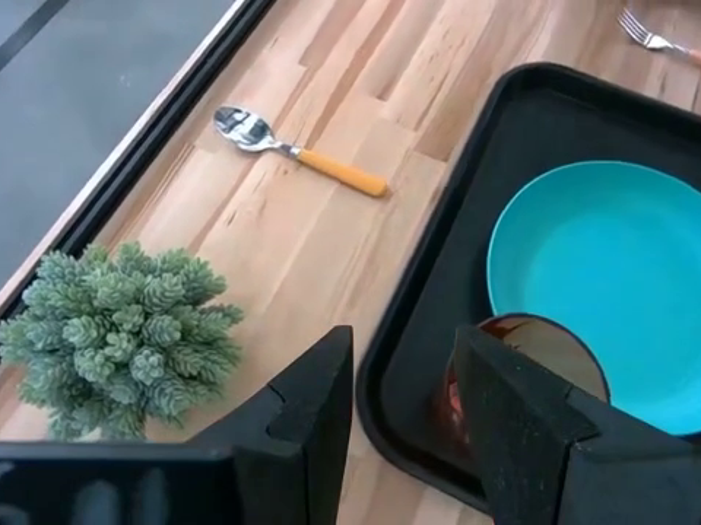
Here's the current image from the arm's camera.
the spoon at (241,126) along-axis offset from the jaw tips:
41.9cm
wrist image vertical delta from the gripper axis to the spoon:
Up by 2.5cm
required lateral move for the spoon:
Left
